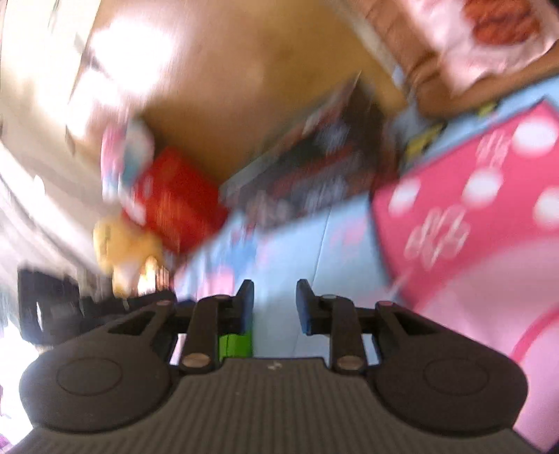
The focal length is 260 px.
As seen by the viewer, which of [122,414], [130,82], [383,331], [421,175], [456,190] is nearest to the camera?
[122,414]

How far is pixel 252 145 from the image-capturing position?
0.463 meters

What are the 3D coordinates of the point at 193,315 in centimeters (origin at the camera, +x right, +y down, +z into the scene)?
(-2.6, 3.0, 7.9)

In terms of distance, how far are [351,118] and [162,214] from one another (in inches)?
17.21

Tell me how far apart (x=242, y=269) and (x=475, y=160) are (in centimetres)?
25.6

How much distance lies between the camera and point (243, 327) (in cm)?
8.9

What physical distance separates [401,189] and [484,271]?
10.2 centimetres

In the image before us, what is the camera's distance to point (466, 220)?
4.69 inches

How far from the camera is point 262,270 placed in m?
0.262

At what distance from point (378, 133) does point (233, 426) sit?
22.3cm

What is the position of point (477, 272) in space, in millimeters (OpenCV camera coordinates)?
(100, 24, 97)

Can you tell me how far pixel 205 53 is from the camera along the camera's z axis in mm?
339

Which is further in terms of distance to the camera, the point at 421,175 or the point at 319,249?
the point at 319,249

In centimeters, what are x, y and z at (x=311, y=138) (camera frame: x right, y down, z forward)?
(3.2, -7.1, 20.8)

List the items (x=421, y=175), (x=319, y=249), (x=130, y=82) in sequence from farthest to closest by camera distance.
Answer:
(x=130, y=82)
(x=319, y=249)
(x=421, y=175)

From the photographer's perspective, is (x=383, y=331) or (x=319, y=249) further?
(x=319, y=249)

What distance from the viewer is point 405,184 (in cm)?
18.3

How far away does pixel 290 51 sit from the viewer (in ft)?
1.029

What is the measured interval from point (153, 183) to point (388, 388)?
0.492m

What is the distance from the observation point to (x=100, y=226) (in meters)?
0.509

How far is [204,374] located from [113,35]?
0.561 metres

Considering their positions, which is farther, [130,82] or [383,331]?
[130,82]

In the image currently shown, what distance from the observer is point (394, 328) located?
0.068m
